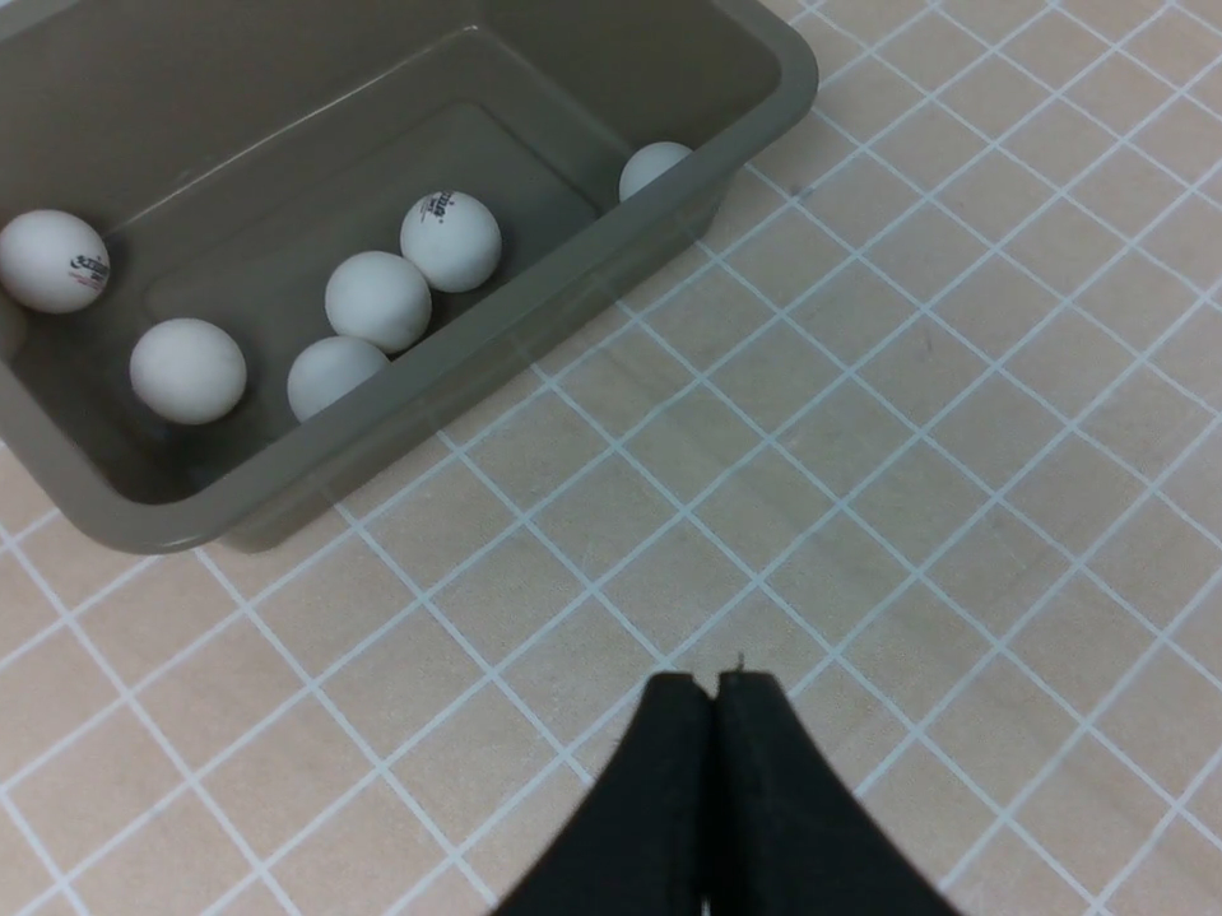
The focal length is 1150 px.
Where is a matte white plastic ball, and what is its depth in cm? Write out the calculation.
Location: (186, 367)
Edges: (151, 408), (226, 333)
Size in pixels = sqrt((226 - 151)^2 + (408 - 333)^2) = 106 px
True size ≈ 3.8 cm
Distance = focal length * true size / size in pixels = 1150 * 3.8 / 106 = 41.2 cm
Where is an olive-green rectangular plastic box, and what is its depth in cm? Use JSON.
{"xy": [242, 129], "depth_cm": 50.2}
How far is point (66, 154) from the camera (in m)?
0.45
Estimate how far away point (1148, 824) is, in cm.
39.7
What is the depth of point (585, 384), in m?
0.47
